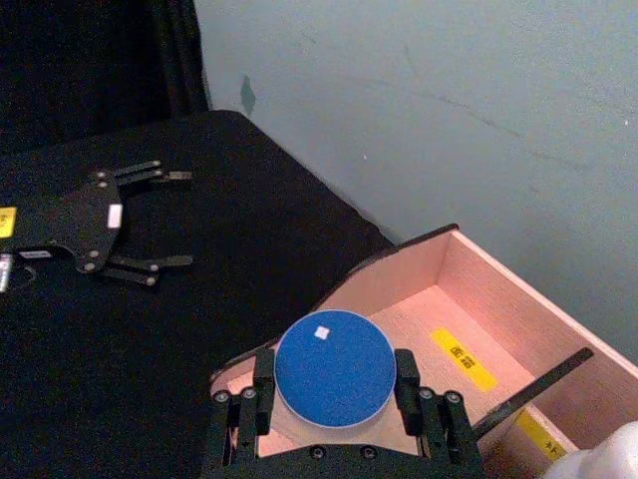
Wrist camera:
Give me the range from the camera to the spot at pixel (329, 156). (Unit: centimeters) Roughly 54.6 cm from the viewpoint.
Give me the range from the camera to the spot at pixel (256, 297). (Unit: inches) It's roughly 16.0 in from the lens.
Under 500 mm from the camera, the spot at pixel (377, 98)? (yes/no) yes
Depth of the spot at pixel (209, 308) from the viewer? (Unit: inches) That's 15.6 in.
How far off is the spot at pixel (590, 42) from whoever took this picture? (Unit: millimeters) Somewhere near 234 mm.
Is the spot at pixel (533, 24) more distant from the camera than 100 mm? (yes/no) yes
